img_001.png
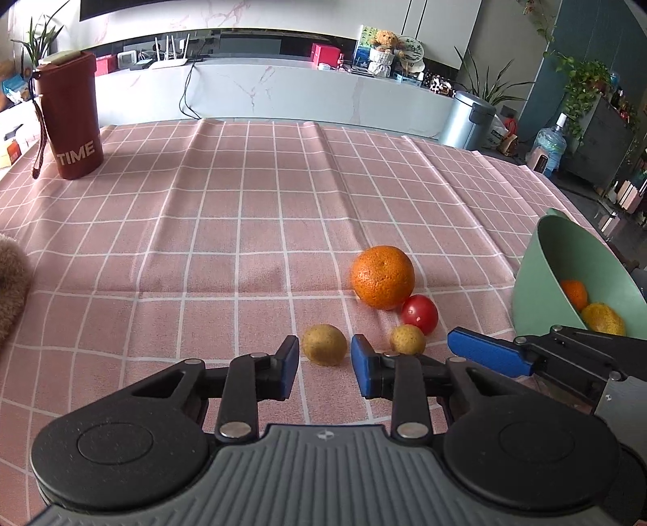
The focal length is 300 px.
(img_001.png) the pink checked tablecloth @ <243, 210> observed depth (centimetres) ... 27
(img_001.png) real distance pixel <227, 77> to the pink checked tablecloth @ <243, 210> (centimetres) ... 137
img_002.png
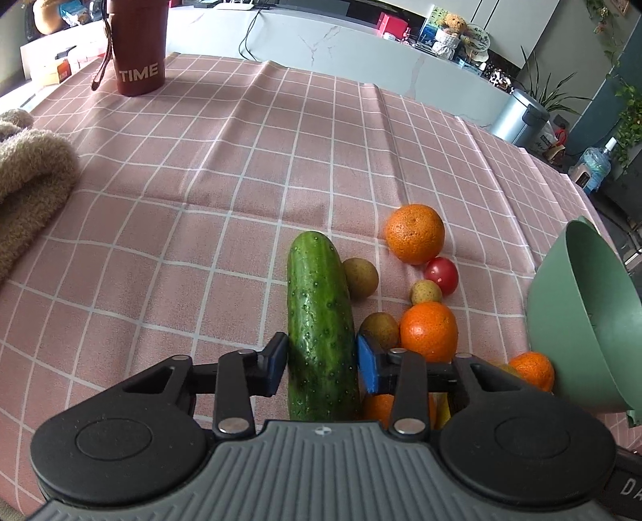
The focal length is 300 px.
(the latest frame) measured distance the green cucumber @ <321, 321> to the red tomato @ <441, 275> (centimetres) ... 11
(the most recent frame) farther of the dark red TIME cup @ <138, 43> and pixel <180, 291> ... dark red TIME cup @ <138, 43>
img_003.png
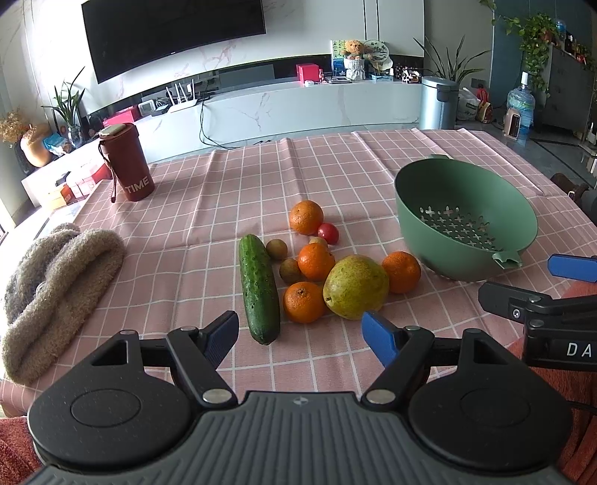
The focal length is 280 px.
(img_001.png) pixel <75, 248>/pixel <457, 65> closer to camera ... pixel <75, 248>
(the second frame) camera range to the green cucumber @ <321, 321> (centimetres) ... 15
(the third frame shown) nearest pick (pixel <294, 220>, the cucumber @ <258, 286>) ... cucumber @ <258, 286>
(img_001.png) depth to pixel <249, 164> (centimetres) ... 33
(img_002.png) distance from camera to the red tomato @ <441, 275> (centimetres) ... 21
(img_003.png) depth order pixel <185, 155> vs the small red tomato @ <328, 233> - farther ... pixel <185, 155>
